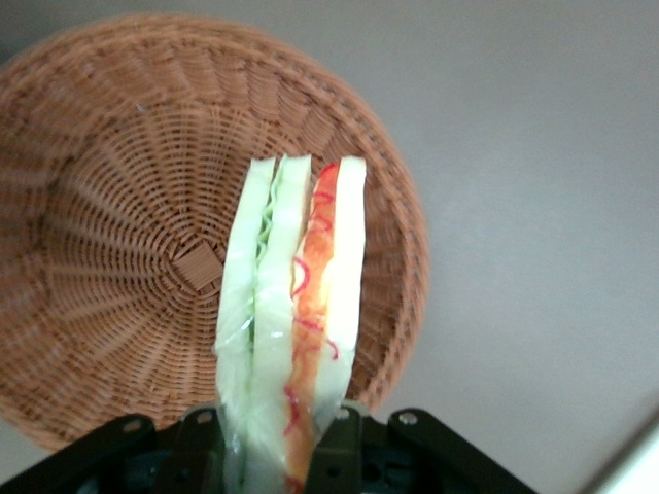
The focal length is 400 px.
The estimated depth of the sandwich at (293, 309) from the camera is 5.2 in.
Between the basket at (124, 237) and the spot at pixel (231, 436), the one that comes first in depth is the spot at pixel (231, 436).
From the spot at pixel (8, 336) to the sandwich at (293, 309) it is 9.3 in.
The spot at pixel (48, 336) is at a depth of 10.8 in.
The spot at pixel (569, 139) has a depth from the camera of 11.4 in.
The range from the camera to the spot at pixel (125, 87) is 9.3 in.
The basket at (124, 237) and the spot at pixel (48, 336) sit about 3.5 in from each other.
